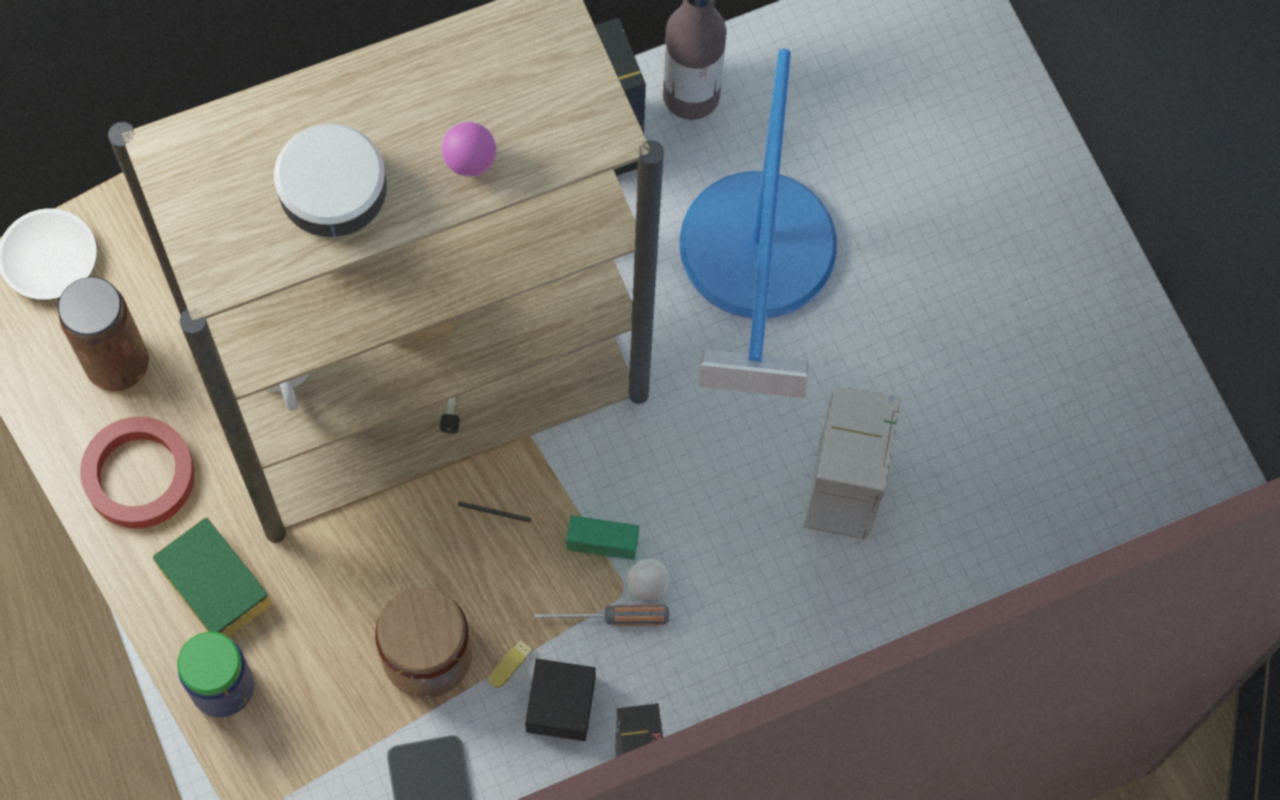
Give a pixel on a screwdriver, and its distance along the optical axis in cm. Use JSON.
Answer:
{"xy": [626, 615], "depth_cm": 248.7}

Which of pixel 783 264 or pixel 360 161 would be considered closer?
pixel 360 161

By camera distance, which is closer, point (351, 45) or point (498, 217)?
point (498, 217)

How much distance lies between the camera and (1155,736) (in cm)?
302.9

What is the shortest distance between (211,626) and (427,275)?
459 mm

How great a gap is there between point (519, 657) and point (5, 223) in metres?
0.987

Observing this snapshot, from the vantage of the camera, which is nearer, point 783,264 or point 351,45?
point 783,264

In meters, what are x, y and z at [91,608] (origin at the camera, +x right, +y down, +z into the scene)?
(-0.721, 0.274, 3.421)

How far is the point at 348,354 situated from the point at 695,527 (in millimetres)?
487

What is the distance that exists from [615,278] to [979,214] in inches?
17.58

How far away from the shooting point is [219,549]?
2.483 meters

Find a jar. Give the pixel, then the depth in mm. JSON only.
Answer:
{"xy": [103, 333], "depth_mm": 2437}

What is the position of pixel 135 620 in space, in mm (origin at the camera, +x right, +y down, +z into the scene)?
(-484, 211, 2496)

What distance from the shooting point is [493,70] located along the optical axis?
6.812 feet

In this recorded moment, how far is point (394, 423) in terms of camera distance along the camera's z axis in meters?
2.561

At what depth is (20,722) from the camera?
11.048 feet

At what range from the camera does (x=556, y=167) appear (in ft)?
6.721

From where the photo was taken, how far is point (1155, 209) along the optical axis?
257.0 centimetres

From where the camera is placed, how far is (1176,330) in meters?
2.617
